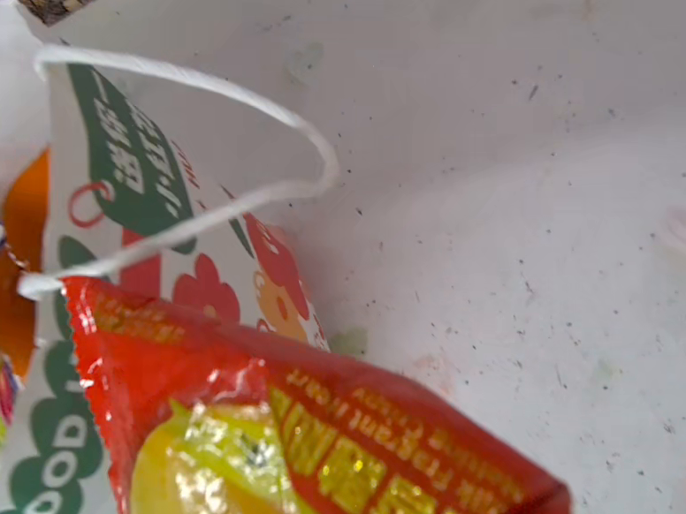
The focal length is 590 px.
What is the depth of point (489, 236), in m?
0.369
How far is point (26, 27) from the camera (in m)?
0.197
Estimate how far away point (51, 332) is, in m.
0.155
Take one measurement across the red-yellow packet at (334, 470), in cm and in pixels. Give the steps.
True size ≈ 6.1 cm
Opposite edges: (118, 506), (504, 443)
Size in pixels = sqrt((504 - 118)^2 + (506 - 443)^2) = 391 px
